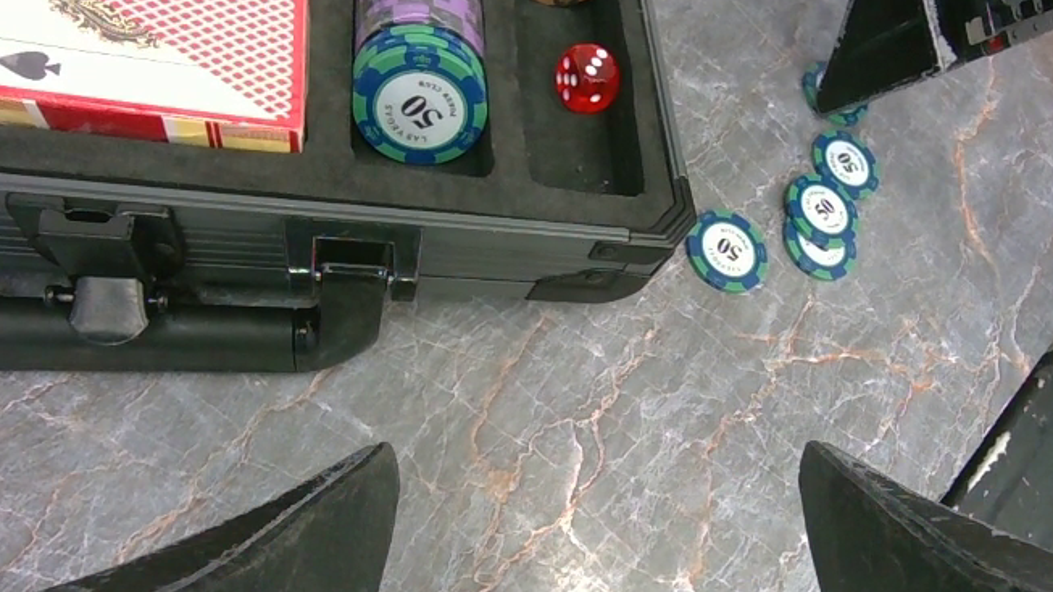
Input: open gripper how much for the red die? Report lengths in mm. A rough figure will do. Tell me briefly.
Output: Somewhere near 23 mm.
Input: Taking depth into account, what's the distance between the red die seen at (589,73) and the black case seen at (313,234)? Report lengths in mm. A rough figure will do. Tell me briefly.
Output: The distance is about 118 mm.
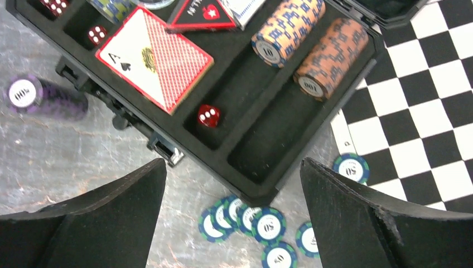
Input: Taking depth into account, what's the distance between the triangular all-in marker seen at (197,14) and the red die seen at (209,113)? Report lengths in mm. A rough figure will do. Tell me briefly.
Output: The distance is about 90 mm.
